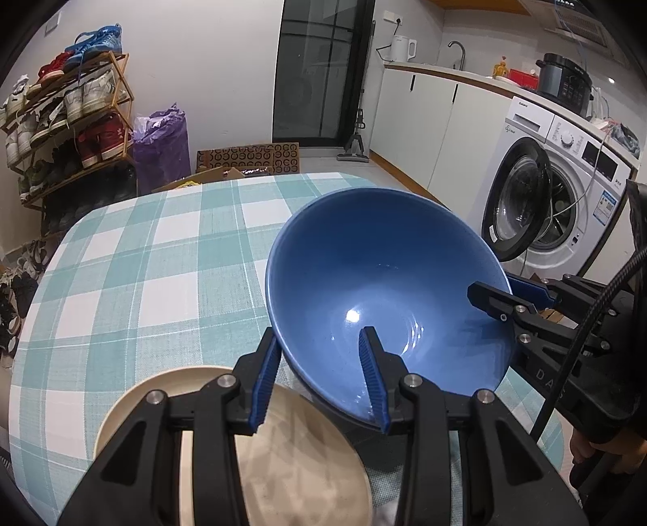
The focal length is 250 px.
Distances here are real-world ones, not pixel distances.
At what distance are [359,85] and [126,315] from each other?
2009 millimetres

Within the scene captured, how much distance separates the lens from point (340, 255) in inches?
7.78

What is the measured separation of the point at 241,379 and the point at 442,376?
135mm

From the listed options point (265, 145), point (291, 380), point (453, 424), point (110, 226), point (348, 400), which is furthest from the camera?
point (265, 145)

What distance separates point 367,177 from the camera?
1.679m

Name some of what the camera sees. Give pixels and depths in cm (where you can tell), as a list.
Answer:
- washing machine [566,194]
- checked tablecloth [141,263]: 27.9 cm
- beige plate [297,452]: 14.5 cm
- large blue bowl [384,275]: 21.5 cm

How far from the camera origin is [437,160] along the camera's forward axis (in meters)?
1.274

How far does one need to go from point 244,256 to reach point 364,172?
1.645 metres

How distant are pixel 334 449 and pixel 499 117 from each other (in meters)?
1.347

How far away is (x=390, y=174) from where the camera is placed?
1.772 metres

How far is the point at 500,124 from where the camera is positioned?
2.596 feet

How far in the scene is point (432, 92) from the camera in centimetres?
111.8

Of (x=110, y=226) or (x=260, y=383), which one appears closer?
(x=260, y=383)

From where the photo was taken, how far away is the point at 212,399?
0.066 m

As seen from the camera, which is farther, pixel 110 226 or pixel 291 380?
pixel 110 226

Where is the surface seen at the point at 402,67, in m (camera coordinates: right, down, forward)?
(0.570, -1.424, 1.258)

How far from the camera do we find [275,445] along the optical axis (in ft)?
0.486

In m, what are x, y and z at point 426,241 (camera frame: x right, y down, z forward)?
(0.090, -0.024, 0.201)
